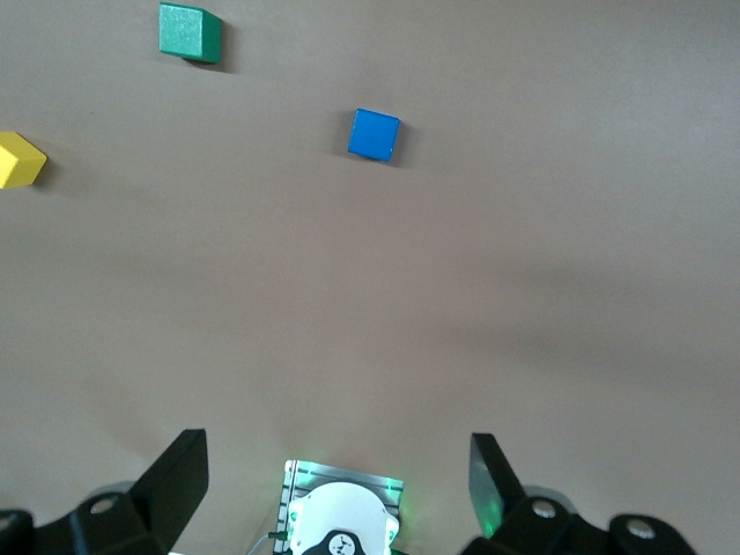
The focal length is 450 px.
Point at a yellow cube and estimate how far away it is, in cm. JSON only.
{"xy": [21, 161], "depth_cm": 54.8}
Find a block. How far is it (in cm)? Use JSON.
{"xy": [189, 29], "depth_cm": 48.3}
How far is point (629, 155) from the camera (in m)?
0.550
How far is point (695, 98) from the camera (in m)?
0.525
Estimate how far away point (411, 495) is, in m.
0.743
